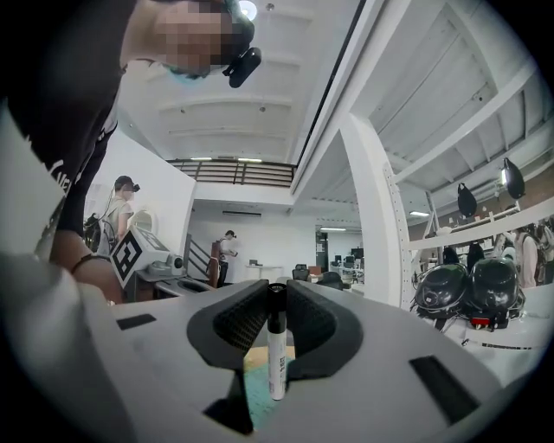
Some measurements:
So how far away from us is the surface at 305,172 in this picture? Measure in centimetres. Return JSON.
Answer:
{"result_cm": 234.4}
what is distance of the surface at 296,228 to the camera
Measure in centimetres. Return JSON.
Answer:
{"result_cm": 440.0}
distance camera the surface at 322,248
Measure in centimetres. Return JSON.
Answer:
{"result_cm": 495.0}
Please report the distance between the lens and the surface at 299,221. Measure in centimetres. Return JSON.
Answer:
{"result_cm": 447.2}
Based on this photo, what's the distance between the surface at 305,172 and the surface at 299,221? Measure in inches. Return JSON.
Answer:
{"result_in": 92.5}
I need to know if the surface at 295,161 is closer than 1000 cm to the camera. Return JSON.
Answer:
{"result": true}
